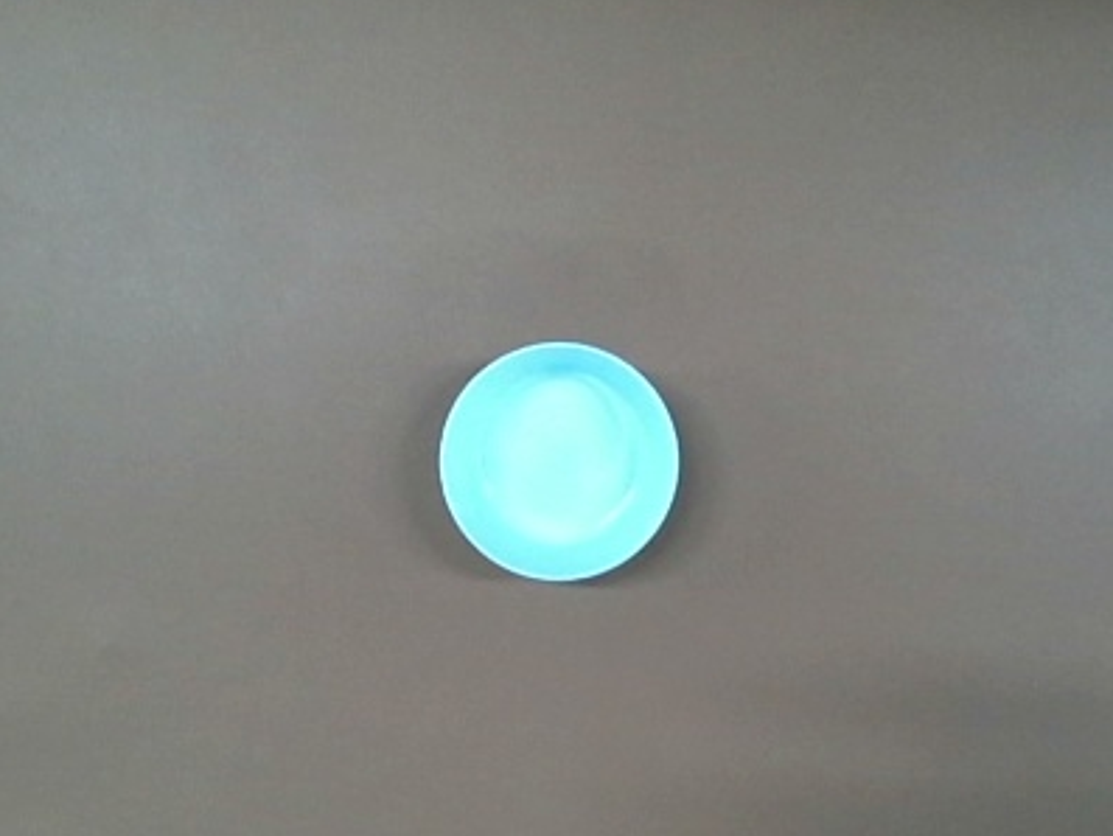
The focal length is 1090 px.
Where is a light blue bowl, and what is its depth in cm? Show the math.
Pixel: (559, 458)
Edges: (441, 461), (677, 461)
Apparent size = 677 − 441 = 236 px
Real size ≈ 12.1 cm
Distance = focal length × real size ÷ apparent size = 1090 × 12.1 ÷ 236 = 55.9 cm
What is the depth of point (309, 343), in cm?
58.5
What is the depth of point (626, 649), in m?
0.597
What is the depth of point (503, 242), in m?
0.579
